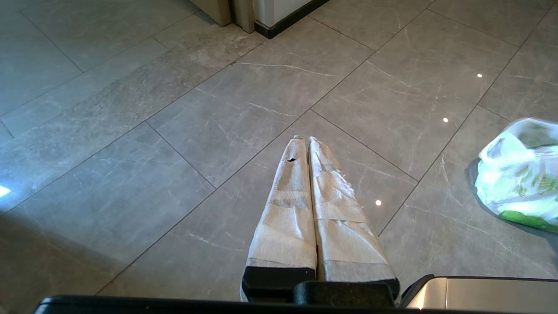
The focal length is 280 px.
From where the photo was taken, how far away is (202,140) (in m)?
0.90

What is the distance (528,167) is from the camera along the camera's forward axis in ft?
2.18

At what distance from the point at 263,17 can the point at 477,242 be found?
1052mm

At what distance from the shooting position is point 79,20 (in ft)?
4.19

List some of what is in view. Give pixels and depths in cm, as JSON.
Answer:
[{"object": "bag", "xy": [518, 179], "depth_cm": 68.4}]

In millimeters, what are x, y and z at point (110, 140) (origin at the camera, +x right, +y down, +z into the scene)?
(-540, -69, 906)

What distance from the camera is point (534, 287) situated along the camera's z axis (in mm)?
427

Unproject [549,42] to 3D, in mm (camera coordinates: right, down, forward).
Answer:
(1100, -482, 1141)

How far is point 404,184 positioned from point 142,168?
77.4 centimetres

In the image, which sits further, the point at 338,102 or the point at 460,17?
the point at 460,17

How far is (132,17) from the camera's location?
1.28 metres

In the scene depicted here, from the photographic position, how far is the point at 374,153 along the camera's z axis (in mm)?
871

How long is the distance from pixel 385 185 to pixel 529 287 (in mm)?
411

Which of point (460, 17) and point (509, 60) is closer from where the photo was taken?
point (509, 60)

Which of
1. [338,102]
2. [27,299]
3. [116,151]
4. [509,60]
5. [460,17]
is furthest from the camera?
[460,17]

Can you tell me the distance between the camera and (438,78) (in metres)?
1.04

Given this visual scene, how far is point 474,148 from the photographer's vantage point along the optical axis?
0.88 metres

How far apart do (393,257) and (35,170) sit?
3.466 ft
